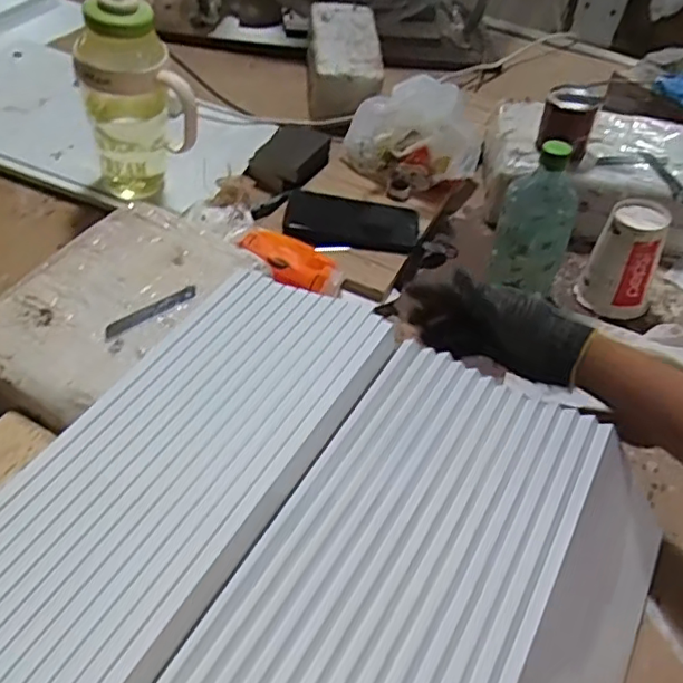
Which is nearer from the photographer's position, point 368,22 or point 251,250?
point 251,250

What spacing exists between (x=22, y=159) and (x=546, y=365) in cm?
74.3

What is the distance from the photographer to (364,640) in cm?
48.3

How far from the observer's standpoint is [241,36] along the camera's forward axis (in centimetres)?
123.5

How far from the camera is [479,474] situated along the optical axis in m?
0.54

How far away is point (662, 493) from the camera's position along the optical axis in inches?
25.15

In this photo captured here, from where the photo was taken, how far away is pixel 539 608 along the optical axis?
1.591ft

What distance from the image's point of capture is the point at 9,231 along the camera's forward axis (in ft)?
2.74

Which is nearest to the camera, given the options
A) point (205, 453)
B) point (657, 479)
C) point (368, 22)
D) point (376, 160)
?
point (205, 453)

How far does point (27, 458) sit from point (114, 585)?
0.14 m

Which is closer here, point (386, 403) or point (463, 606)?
point (463, 606)

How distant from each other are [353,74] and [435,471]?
696 mm

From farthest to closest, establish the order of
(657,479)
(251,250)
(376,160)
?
(376,160) → (251,250) → (657,479)

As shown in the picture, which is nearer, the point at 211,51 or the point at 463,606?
the point at 463,606

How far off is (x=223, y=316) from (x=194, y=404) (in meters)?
0.09

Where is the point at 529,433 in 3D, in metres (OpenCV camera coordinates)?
(0.158, 0.077, 0.563)

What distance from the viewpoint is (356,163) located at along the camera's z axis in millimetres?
935

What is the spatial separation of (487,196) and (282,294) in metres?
0.42

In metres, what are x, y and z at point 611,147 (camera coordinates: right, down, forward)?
(0.357, -0.256, 0.886)

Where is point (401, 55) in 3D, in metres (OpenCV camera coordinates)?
(0.108, -0.518, 1.210)

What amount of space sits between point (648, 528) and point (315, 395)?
1.067 feet

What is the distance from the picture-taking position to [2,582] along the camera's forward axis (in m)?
0.49

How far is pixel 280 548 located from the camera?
0.52m
